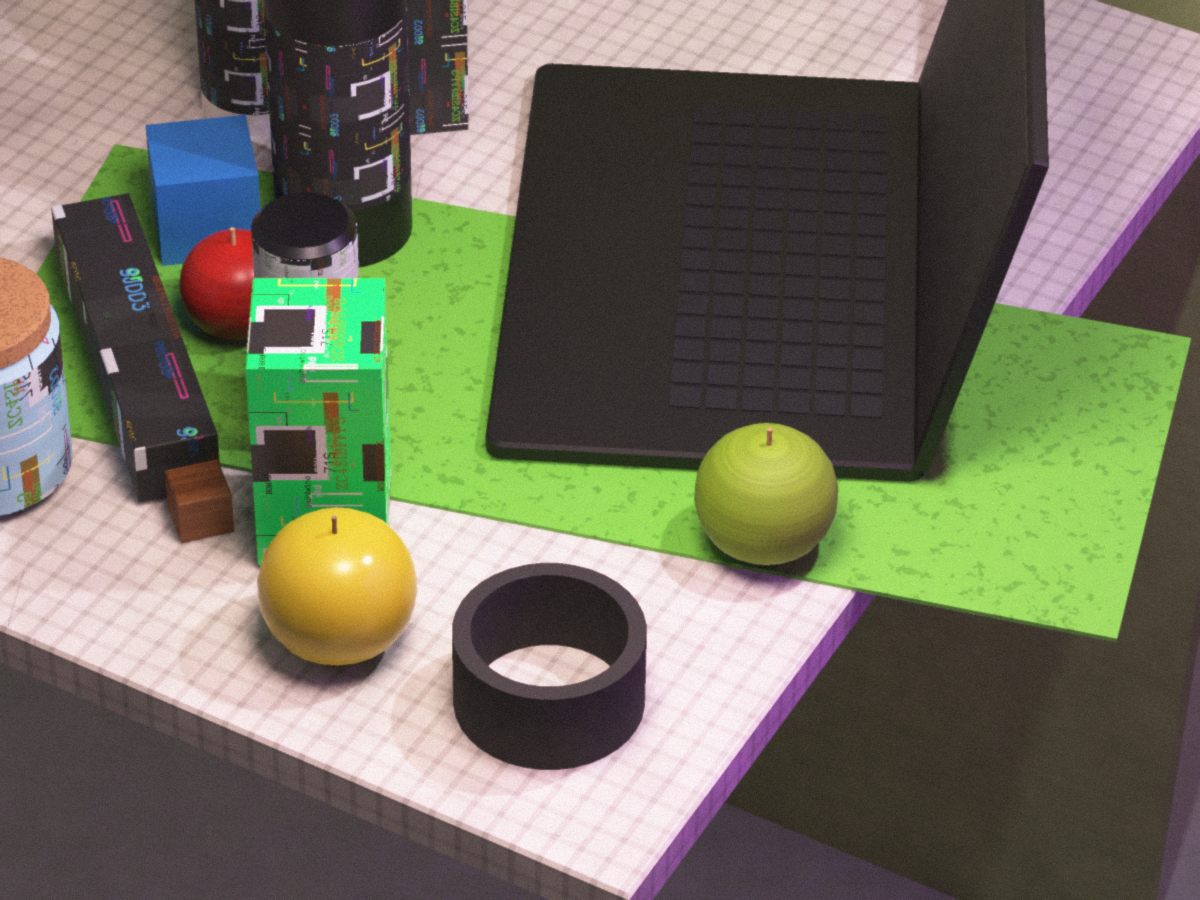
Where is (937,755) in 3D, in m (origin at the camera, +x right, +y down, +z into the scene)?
(0.249, 0.225, 2.837)

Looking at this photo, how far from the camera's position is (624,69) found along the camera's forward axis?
223.6cm

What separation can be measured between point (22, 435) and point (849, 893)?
115.8 centimetres

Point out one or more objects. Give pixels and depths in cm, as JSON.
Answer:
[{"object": "box", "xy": [317, 400], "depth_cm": 186.5}]

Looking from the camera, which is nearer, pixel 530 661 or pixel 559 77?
pixel 530 661

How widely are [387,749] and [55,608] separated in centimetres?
19.4

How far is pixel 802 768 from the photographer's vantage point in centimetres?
292.3

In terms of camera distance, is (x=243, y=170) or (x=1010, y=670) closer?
(x=243, y=170)

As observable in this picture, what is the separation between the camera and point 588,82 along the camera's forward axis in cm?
222.6

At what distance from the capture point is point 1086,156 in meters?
2.204

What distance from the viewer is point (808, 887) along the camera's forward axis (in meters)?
2.929

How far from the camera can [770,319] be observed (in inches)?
81.45

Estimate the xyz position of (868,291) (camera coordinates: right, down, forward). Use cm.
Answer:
(14.5, -8.6, 208.6)

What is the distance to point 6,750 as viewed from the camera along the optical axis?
3.025m

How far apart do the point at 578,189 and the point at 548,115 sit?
7.1 centimetres

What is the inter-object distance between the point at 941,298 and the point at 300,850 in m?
1.099

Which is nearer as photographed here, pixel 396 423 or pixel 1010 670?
pixel 396 423

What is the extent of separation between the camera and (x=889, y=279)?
6.875 ft
